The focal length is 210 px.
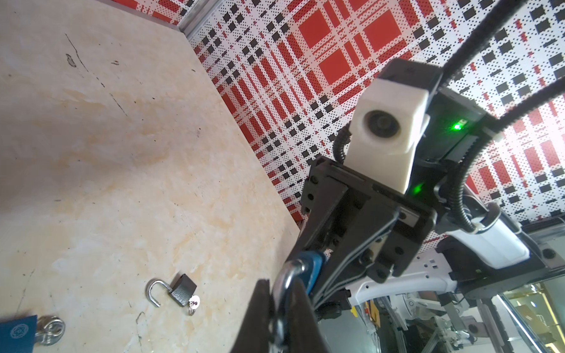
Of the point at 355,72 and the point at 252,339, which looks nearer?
the point at 252,339

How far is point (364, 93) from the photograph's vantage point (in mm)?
118

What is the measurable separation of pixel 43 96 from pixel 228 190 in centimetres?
32.8

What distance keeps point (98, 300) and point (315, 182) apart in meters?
0.276

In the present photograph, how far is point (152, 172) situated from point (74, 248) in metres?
0.149

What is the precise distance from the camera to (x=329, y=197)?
0.161m

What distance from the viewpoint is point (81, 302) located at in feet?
0.753

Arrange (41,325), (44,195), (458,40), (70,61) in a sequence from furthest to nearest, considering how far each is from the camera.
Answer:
(458,40), (70,61), (44,195), (41,325)

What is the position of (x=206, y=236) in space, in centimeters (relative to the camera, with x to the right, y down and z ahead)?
(-14.4, 10.6, 40.2)

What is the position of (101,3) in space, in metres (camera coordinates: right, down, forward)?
(-0.371, -0.331, 0.420)

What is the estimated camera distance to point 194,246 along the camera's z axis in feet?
1.222

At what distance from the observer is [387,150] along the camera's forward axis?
0.128 metres

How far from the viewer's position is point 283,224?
0.662 metres

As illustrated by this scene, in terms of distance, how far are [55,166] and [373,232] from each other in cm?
36.1

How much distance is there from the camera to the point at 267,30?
0.636 metres

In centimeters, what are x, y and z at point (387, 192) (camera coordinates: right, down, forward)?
(8.0, 1.1, 16.6)

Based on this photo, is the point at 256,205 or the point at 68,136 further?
the point at 256,205

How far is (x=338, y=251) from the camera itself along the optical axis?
136mm

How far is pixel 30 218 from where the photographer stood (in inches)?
8.74

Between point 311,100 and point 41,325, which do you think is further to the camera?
point 311,100

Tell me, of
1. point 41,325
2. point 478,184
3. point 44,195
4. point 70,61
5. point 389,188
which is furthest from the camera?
point 478,184

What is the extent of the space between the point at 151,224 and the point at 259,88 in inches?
20.44

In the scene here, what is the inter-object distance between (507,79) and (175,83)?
0.816 m
